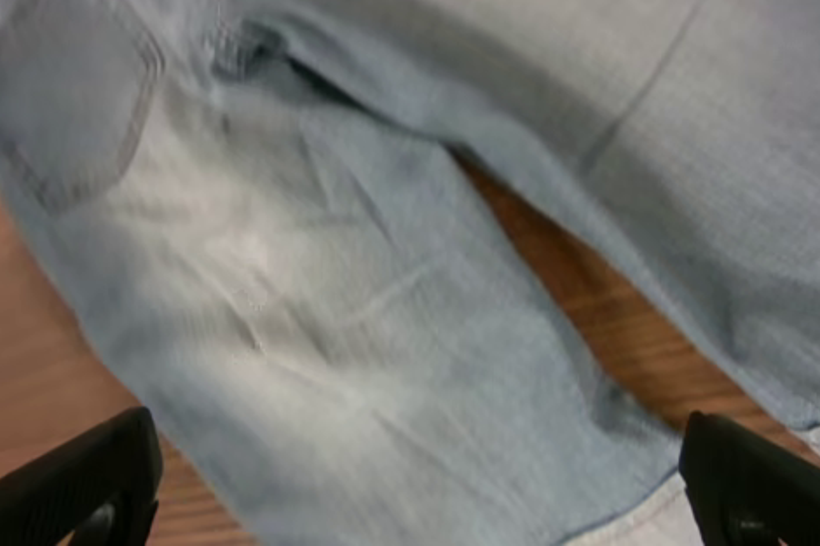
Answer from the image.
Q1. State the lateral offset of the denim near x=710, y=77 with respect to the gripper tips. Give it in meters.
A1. 0.104 right

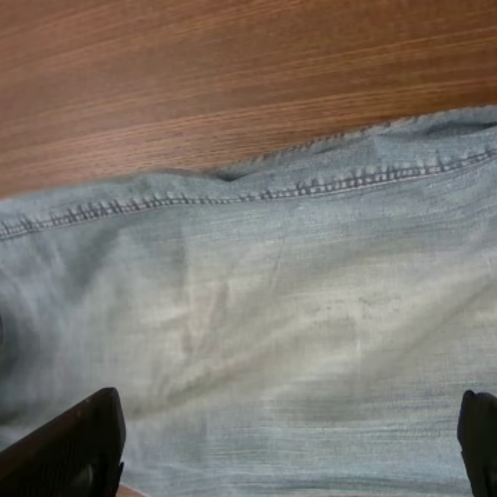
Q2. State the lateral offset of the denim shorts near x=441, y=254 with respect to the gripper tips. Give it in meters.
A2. 0.075 right

